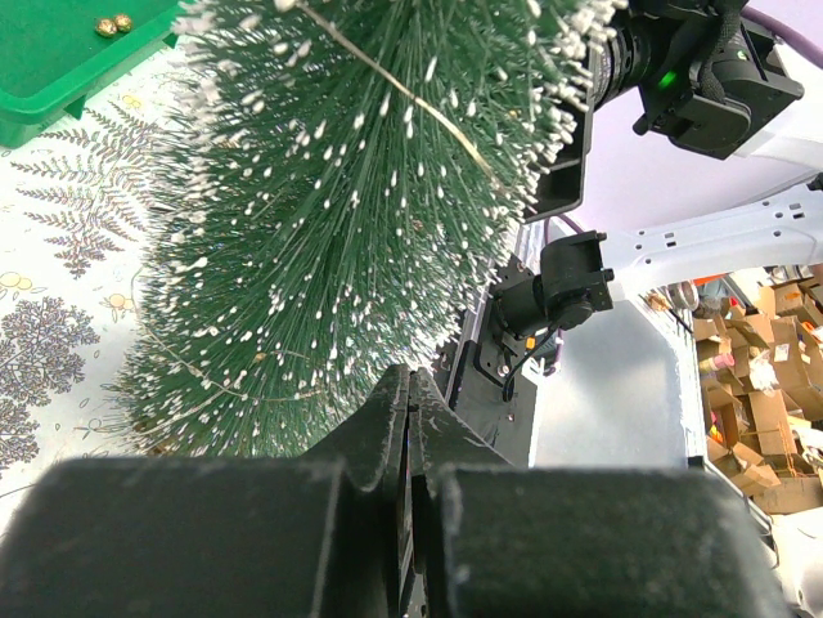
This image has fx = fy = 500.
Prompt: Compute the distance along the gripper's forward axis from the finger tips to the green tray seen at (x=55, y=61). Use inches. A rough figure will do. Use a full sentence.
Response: The fingertips would draw even with the green tray seen at (x=55, y=61) after a forward move of 12 in.

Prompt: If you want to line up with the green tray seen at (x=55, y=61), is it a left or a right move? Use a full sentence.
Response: The green tray seen at (x=55, y=61) lies to the gripper's left.

